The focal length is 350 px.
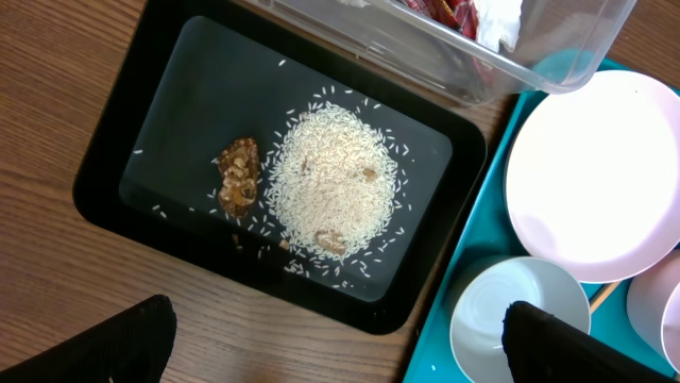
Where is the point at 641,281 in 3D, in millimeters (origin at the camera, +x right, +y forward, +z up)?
(284, 323, -84)

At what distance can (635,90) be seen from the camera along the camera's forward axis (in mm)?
300

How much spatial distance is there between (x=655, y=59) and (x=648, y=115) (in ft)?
0.174

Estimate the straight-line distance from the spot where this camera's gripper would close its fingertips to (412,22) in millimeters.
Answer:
166

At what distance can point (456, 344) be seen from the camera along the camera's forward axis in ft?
0.976

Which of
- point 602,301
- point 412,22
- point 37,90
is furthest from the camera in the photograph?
point 602,301

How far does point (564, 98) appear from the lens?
296mm

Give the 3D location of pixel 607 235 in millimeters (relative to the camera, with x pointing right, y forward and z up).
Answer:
(252, 323, -41)

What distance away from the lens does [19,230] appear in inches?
11.07

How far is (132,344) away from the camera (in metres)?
0.076

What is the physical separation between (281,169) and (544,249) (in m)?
0.250

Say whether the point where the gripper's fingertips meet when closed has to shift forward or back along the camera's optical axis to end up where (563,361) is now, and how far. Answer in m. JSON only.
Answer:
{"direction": "back", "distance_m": 0.024}

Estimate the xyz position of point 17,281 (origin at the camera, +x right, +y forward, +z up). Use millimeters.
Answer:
(-271, 286, -74)

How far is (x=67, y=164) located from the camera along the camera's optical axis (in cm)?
27.8

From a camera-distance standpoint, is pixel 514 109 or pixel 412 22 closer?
pixel 412 22

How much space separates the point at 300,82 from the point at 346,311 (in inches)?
7.85

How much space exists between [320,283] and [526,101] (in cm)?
24.2

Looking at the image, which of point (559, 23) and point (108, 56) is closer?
point (559, 23)

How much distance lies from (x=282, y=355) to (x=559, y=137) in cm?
32.0

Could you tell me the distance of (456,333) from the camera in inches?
12.19

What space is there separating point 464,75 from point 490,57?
0.082m

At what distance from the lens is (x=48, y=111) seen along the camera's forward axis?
0.892 feet

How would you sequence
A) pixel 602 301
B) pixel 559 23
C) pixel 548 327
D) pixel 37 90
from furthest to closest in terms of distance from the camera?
pixel 602 301 → pixel 37 90 → pixel 559 23 → pixel 548 327

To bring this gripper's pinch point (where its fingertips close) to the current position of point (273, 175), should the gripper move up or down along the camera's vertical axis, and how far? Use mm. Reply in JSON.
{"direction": "up", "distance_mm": 48}

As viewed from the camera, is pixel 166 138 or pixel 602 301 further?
pixel 602 301

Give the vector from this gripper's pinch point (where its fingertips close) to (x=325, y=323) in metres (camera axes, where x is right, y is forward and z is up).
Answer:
(-0.013, 0.220, -0.087)

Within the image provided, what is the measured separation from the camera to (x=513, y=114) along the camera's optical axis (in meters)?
0.291
